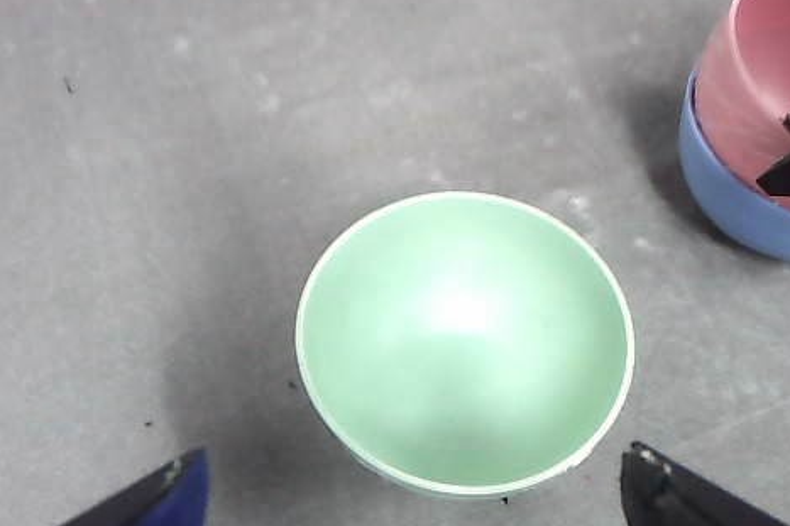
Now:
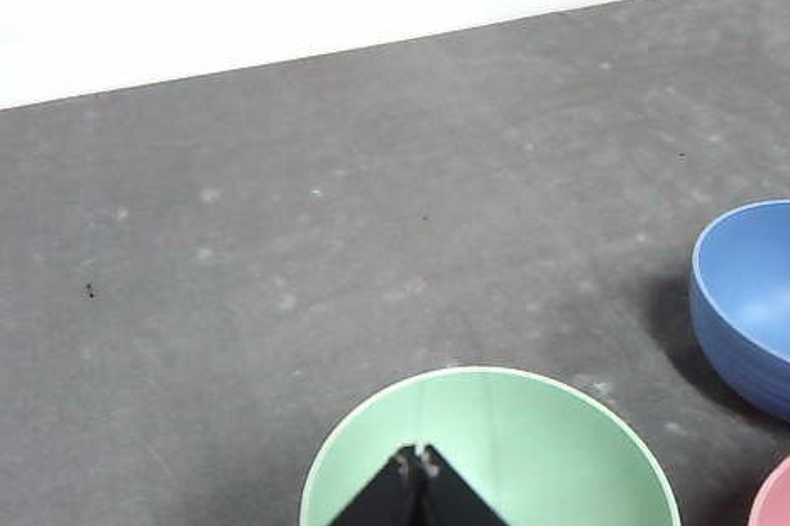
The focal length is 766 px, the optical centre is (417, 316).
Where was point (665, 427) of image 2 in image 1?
[634, 242]
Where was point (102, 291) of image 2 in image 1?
[80, 86]
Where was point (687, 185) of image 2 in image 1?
out of view
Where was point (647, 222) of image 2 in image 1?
[642, 20]
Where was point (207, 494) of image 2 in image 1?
[205, 299]
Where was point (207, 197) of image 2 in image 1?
out of view
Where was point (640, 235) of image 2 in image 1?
[634, 36]
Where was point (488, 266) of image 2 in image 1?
[476, 68]
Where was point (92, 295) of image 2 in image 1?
[70, 89]
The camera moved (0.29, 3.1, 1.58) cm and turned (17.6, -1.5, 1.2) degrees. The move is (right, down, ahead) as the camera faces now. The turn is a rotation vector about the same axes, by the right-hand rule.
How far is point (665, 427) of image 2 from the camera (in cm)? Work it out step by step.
In image 1: (634, 242)
Lens distortion: small
Without the rotation = (634, 242) rotated by (-17.6, 1.5, -1.2) degrees = (661, 475)
Shift in y = 475 - 427 = 48 px
Pixels from centre = 475 - 316 = 159 px
Depth = (focal length * move down - pixels from centre * move ahead) / shift = (766 * 3.1 - 159 * 1.58) / 48 = (2374.6 - 251.22) / 48 = 2123.38 / 48 = 44.2 cm
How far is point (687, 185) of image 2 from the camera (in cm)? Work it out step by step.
In image 1: out of view, so can't triangulate
Depth: about 61.3 cm
